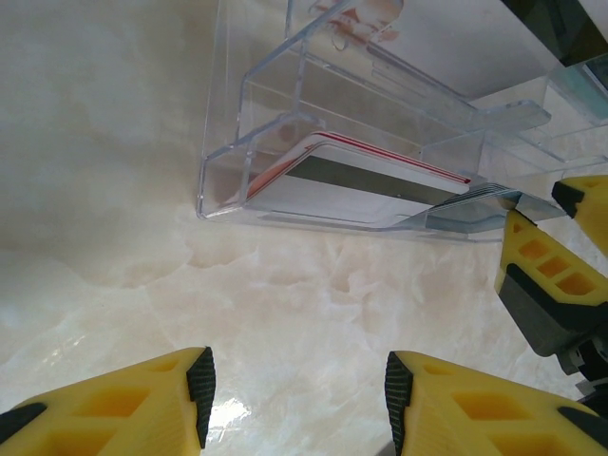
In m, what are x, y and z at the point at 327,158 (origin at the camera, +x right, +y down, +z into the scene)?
(0.009, -0.022, 0.113)

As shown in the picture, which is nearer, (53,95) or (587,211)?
(53,95)

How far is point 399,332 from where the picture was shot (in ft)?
0.73

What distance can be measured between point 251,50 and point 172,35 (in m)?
0.03

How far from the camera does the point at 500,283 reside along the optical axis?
0.18 meters

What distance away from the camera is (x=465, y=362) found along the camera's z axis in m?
0.28

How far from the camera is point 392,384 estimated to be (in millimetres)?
88

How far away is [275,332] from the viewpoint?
0.543 ft

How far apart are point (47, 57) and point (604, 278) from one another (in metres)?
0.21

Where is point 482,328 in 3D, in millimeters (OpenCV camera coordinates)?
(144, 76, 290)

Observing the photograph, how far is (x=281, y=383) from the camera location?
6.72 inches

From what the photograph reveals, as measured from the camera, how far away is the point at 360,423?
0.684 ft

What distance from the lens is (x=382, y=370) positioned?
0.22m

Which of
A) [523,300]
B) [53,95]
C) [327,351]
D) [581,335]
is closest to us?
[53,95]

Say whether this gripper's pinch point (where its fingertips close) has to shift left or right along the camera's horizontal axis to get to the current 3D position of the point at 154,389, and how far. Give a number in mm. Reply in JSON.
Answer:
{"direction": "left", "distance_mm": 27}

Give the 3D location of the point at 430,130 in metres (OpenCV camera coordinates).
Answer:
(0.081, -0.061, 0.225)

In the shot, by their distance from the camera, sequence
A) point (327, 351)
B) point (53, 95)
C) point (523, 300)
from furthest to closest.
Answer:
point (327, 351)
point (523, 300)
point (53, 95)

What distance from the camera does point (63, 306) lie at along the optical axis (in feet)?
0.38

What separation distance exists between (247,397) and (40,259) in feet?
0.32

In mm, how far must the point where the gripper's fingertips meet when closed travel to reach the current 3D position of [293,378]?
88

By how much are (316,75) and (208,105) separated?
0.184 ft

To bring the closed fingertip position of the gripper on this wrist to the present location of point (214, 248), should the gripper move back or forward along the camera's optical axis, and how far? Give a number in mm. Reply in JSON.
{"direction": "forward", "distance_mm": 50}

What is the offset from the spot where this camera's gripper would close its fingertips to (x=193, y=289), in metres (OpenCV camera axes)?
(-0.040, -0.012, 0.046)

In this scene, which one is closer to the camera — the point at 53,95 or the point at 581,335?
the point at 53,95

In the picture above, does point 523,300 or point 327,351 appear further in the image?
point 327,351

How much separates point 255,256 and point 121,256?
0.05 meters

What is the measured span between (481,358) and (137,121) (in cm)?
29.6
